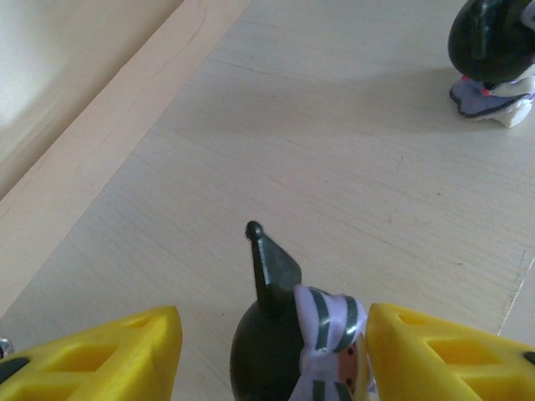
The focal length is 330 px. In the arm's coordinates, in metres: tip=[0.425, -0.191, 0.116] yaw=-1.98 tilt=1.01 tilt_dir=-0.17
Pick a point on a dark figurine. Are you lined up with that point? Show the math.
Dark figurine: at (271, 342)
Spot straight below the gripper: (273, 322)
Offset right in the image ≈ 0.002 m
Offset up in the image ≈ -0.007 m
Image right, in the arm's axes = (cos(yaw), sin(yaw)) = (cos(-1.98), sin(-1.98)) = (-0.398, -0.917)
Image up, in the arm's axes = (-sin(yaw), cos(yaw)) = (0.917, -0.398)
Move = offset right * image right + offset up * image up = 0.002 * (-0.398, -0.917) + (-0.007) * (0.917, -0.398) = (-0.007, 0.001) m
Goal = tip + move = (0.425, -0.191) + (-0.007, 0.001) = (0.418, -0.190) m
Distance to move = sqrt((-0.007)^2 + 0.001^2) = 0.007 m
Lined up (within 0.02 m)? 0.007 < 0.02, so yes
